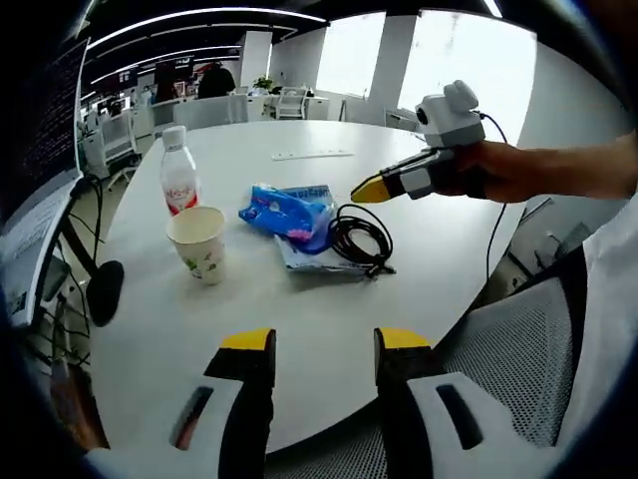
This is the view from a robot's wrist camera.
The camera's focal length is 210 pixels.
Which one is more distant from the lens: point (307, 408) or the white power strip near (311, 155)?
white power strip near (311, 155)
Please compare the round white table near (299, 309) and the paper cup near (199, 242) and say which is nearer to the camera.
paper cup
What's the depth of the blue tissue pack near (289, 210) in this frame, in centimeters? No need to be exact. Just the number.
33
